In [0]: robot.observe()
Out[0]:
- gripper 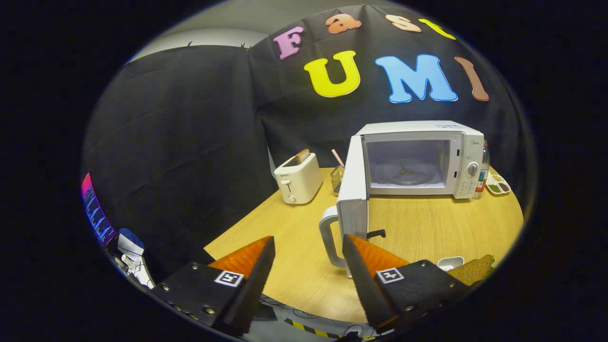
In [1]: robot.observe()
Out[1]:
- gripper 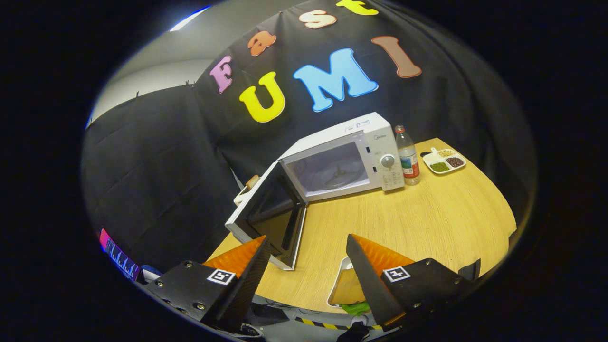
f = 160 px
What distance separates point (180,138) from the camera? 770 mm, roughly.
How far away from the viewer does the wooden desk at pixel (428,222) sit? About 277 mm.
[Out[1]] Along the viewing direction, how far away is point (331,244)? Maybe 384 mm.
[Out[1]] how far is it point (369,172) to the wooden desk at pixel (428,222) Straight line: 255 mm.
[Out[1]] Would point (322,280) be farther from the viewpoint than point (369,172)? no
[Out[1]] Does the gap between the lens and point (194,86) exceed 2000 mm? no
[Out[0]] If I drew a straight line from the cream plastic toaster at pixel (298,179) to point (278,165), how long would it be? About 581 mm.
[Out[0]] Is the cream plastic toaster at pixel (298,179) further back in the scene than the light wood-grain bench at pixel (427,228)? yes
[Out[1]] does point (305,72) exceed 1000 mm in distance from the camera no
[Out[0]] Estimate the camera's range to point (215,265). Looks like 77 mm.
